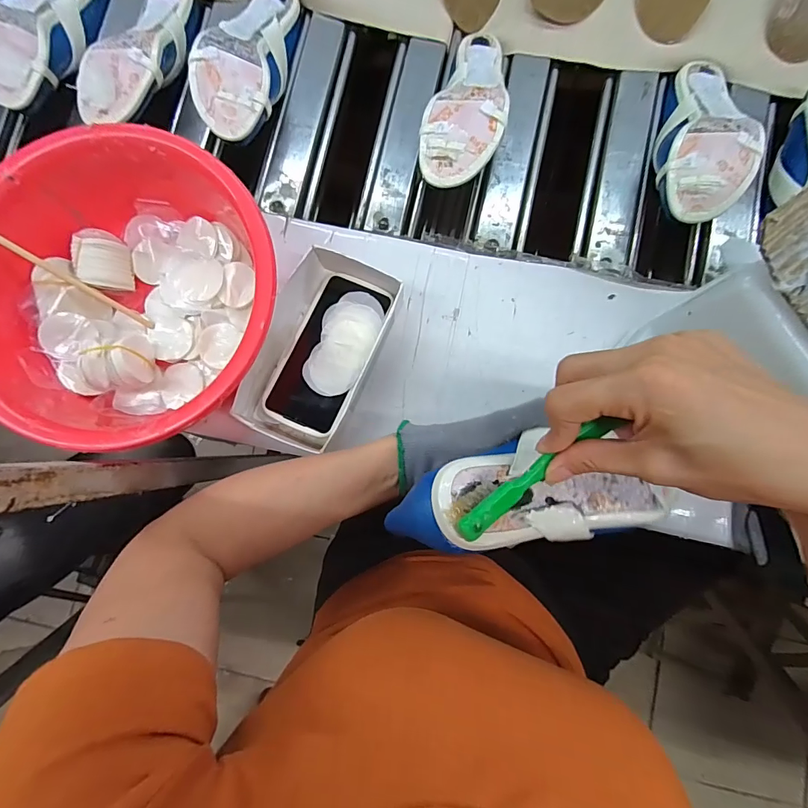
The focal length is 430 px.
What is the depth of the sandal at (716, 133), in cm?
47.4
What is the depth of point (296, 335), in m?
0.41
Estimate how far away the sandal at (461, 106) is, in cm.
48.9
